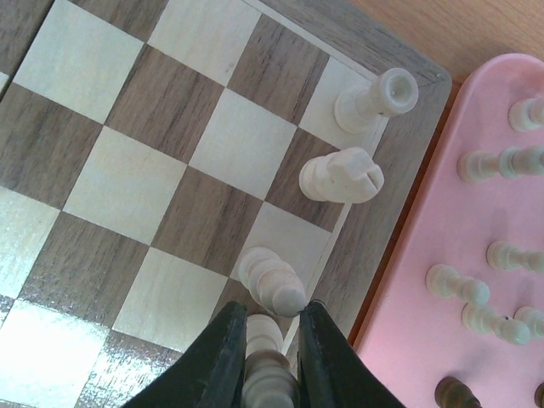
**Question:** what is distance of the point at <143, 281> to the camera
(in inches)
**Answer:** 4.5 in.

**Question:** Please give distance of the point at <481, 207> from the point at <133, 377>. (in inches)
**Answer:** 7.0 in.

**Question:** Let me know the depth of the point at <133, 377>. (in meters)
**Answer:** 0.114 m.

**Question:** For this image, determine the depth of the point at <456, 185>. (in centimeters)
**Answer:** 16.9 cm.

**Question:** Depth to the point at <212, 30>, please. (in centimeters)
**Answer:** 11.5 cm.

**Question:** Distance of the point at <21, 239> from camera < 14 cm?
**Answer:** Yes.

